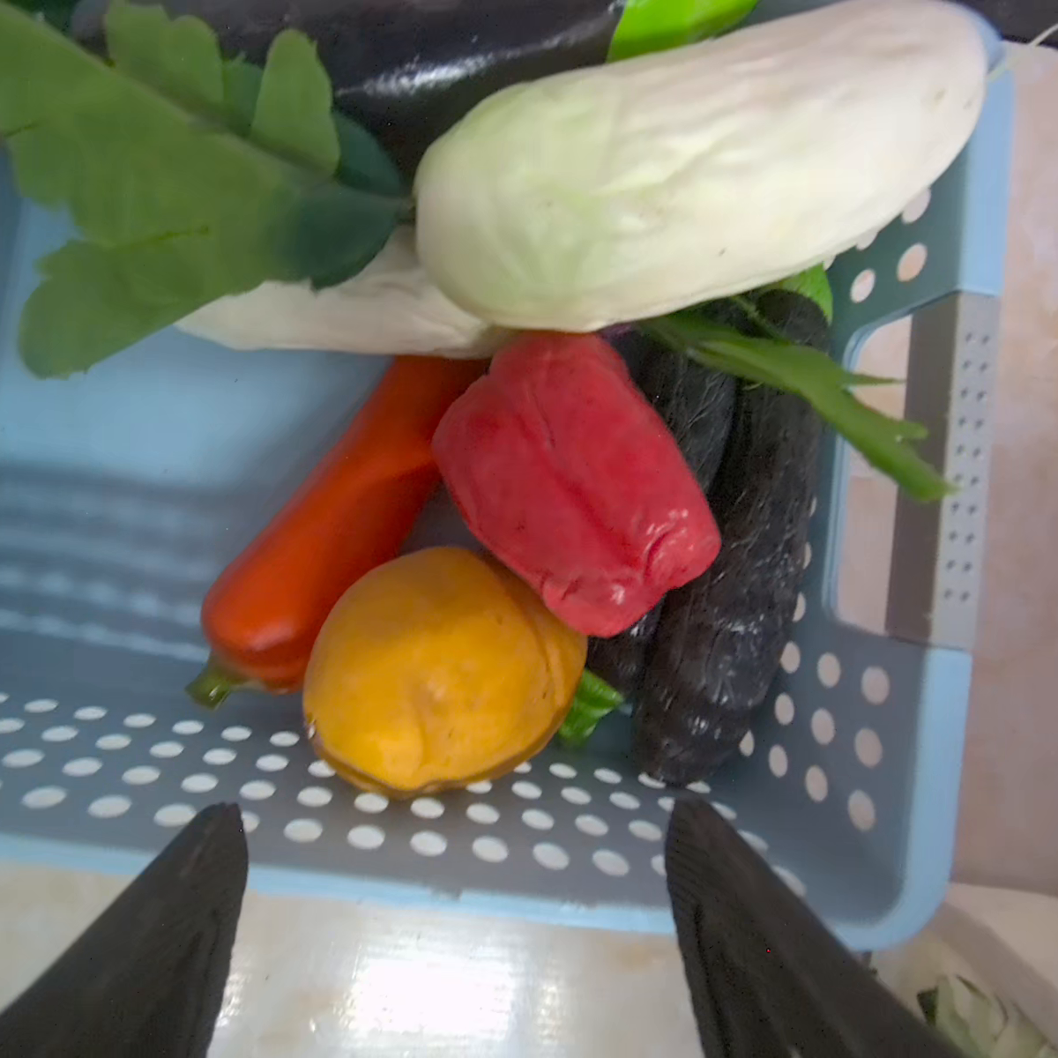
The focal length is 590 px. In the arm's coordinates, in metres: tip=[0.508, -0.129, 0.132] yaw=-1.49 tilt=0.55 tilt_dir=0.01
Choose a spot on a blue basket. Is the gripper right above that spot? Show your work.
Blue basket: at (510, 878)
Where the gripper would land: (437, 753)
Offset right in the picture ≈ 0.016 m
Offset up in the picture ≈ -0.025 m
Picture right, in the arm's axes = (cos(yaw), sin(yaw)) = (cos(-1.49), sin(-1.49)) = (0.081, -0.997)
Picture up, in the arm's axes = (-sin(yaw), cos(yaw)) = (0.997, 0.081)
Move = offset right · picture right + offset up · picture up = 0.016 · (0.081, -0.997) + (-0.025) · (0.997, 0.081) = (-0.024, -0.018) m
Target = tip + move = (0.508, -0.129) + (-0.024, -0.018) = (0.484, -0.147) m
Length of the move = √((-0.024)² + (-0.018)²) = 0.030 m
Lined up (within 0.02 m)? 0.030 ≥ 0.02, so no
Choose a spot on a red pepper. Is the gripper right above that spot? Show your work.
Red pepper: at (575, 485)
Where the gripper would land: (437, 753)
Offset right in the picture ≈ 0.033 m
Offset up in the picture ≈ 0.059 m
Picture right, in the arm's axes = (cos(yaw), sin(yaw)) = (cos(-1.49), sin(-1.49)) = (0.081, -0.997)
Picture up, in the arm's axes = (-sin(yaw), cos(yaw)) = (0.997, 0.081)
Move = offset right · picture right + offset up · picture up = 0.033 · (0.081, -0.997) + 0.059 · (0.997, 0.081) = (0.061, -0.028) m
Target = tip + move = (0.508, -0.129) + (0.061, -0.028) = (0.569, -0.157) m
Length of the move = √(0.061² + (-0.028)²) = 0.067 m
Lined up (within 0.02 m)? 0.067 ≥ 0.02, so no
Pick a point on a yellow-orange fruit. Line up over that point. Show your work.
Yellow-orange fruit: at (441, 668)
Where the gripper would land: (437, 753)
Offset right in the picture ≈ 0.000 m
Offset up in the picture ≈ 0.018 m
Picture right, in the arm's axes = (cos(yaw), sin(yaw)) = (cos(-1.49), sin(-1.49)) = (0.081, -0.997)
Picture up, in the arm's axes = (-sin(yaw), cos(yaw)) = (0.997, 0.081)
Move = offset right · picture right + offset up · picture up = 0.000 · (0.081, -0.997) + 0.018 · (0.997, 0.081) = (0.018, 0.001) m
Target = tip + move = (0.508, -0.129) + (0.018, 0.001) = (0.526, -0.128) m
Length of the move = √(0.018² + 0.001²) = 0.018 m
Already lined up (within 0.02 m)? 0.018 < 0.02, so yes
